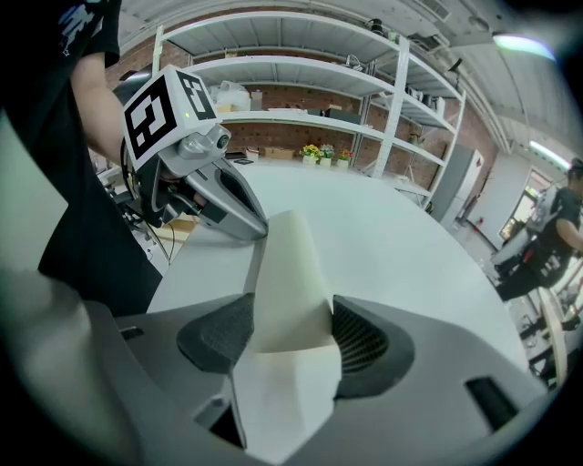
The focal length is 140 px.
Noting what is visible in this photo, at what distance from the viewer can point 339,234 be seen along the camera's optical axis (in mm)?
225

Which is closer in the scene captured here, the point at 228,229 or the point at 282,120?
the point at 228,229

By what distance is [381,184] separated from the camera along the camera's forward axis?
0.500 meters

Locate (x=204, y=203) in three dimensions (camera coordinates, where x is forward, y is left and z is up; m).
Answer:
(0.119, 0.087, 0.026)

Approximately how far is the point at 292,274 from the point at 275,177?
353 mm

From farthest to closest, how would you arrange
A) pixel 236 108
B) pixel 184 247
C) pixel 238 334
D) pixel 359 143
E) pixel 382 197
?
pixel 359 143 > pixel 236 108 > pixel 382 197 > pixel 184 247 > pixel 238 334

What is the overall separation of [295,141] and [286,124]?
0.228 m

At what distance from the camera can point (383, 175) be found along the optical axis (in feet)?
4.674

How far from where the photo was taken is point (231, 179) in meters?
0.160

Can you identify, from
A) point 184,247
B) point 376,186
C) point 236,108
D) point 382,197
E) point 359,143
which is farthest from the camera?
point 359,143

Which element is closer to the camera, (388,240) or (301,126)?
(388,240)

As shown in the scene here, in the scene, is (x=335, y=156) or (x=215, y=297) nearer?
(x=215, y=297)

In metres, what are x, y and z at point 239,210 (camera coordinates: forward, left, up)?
(0.138, 0.058, 0.020)

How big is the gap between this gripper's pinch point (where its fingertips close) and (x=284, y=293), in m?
0.009

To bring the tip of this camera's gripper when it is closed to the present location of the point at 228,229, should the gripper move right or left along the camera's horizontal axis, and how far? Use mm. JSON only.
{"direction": "left", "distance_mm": 65}

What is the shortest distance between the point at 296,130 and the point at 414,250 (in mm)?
1690

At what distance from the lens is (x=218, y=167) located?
14.5cm

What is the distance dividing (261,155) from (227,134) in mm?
1508

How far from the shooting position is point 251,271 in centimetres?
15.0

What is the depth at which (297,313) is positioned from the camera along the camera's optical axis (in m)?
0.101

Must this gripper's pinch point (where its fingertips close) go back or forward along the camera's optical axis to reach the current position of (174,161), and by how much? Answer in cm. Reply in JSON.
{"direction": "back", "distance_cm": 1.9}

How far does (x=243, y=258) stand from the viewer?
0.164m

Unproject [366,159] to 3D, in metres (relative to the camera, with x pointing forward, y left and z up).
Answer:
(1.635, -0.995, 0.959)

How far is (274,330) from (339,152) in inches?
74.77

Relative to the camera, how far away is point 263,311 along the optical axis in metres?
0.106

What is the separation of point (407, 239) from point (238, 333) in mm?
315

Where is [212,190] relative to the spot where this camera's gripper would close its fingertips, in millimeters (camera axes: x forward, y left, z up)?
(12, 71, 91)
